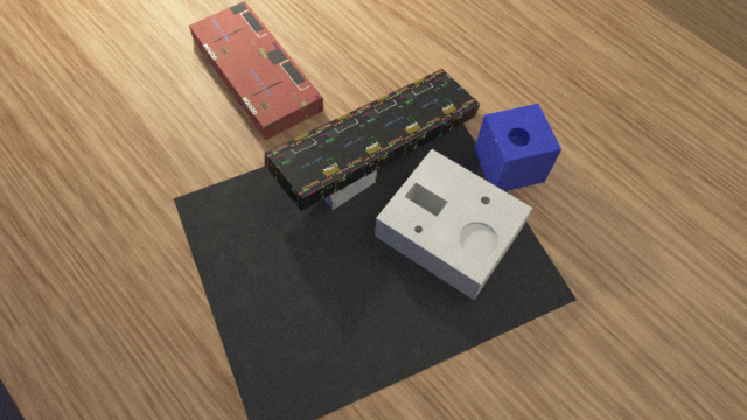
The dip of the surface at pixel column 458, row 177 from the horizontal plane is 0 degrees.
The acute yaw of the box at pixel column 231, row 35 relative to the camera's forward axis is 36 degrees.
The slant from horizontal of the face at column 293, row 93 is 0 degrees.
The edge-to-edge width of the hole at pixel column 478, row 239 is 0.04 meters.
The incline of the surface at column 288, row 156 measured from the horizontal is 9 degrees.
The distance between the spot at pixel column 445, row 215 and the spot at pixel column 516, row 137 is 0.13 meters.
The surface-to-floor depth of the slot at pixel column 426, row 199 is 0.03 meters.
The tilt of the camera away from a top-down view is 29 degrees.
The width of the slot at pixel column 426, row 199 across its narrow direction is 0.02 meters.
